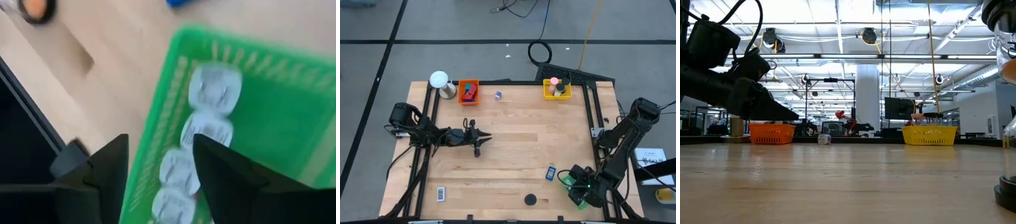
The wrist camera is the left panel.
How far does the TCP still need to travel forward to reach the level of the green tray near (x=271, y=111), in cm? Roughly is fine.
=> 4 cm.
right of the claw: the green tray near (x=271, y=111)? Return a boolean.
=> True
